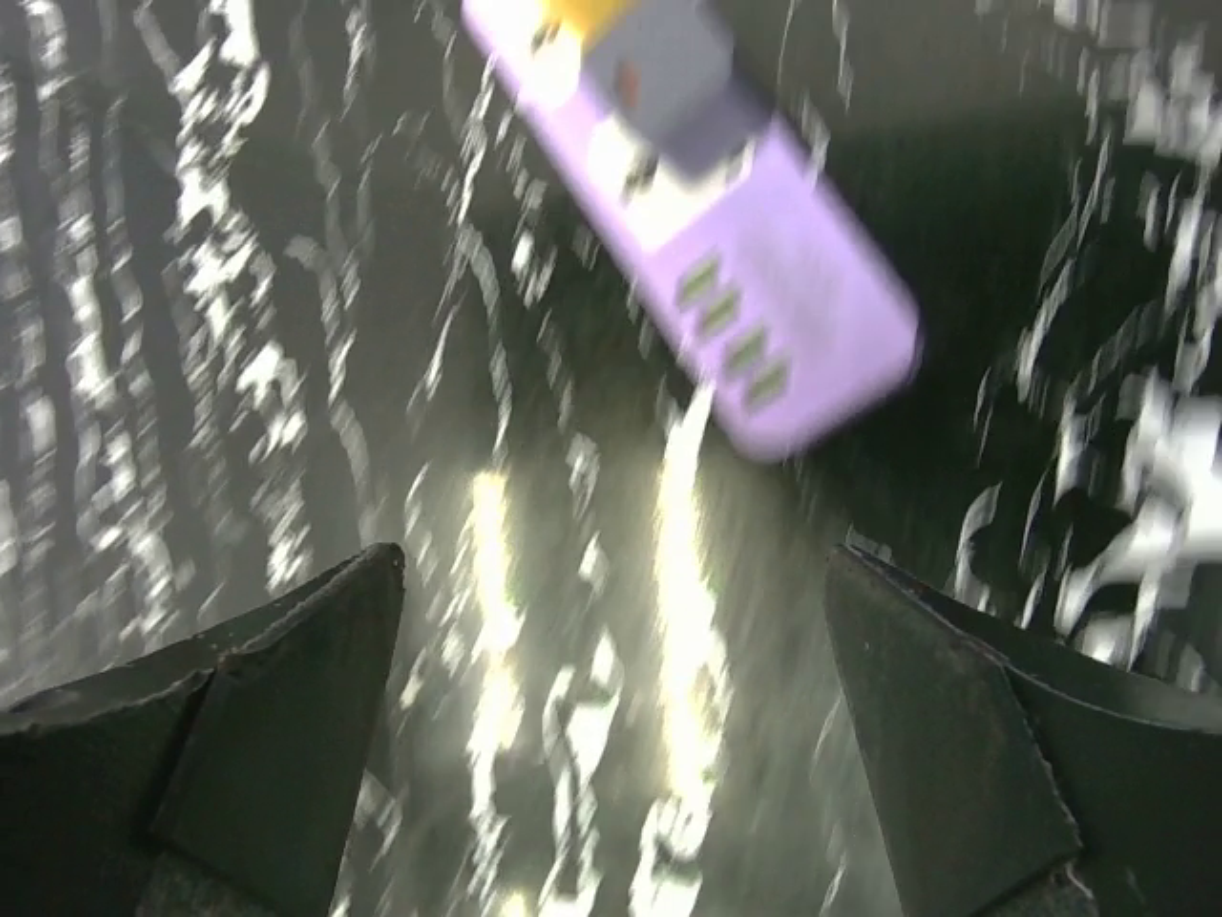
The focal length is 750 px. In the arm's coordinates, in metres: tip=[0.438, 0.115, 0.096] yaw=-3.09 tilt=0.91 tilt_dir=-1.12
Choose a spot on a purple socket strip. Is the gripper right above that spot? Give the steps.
Purple socket strip: at (757, 276)
Spot straight below the gripper: (740, 516)
Error right in the picture ≈ 0.013 m
Error up in the picture ≈ 0.065 m
Picture right, in the arm's axes = (cos(yaw), sin(yaw)) = (cos(-3.09), sin(-3.09)) = (-0.999, -0.052)
Picture up, in the arm's axes = (-sin(yaw), cos(yaw)) = (0.052, -0.999)
Move = error right × picture right + error up × picture up = 0.013 × (-0.999, -0.052) + 0.065 × (0.052, -0.999) = (-0.010, -0.066) m
Target = tip + move = (0.438, 0.115) + (-0.010, -0.066) = (0.428, 0.049) m
Length of the move = √((-0.010)² + (-0.066)²) = 0.067 m
Lined up (within 0.02 m)? 0.067 ≥ 0.02, so no
